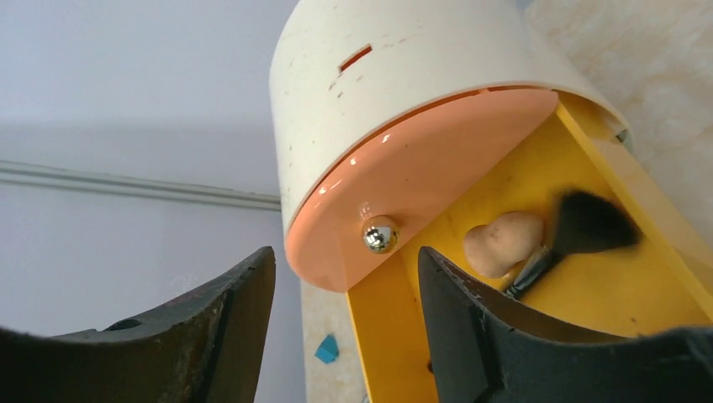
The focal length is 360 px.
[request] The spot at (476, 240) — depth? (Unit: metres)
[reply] 0.245 m.
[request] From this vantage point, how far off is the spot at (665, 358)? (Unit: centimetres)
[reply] 3.7 cm.
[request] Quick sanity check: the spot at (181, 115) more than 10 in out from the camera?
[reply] Yes.
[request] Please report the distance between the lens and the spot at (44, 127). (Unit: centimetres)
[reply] 55.9 cm.
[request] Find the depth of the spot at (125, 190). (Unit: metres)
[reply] 0.720 m.
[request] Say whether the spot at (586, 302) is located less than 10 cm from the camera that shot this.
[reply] No.
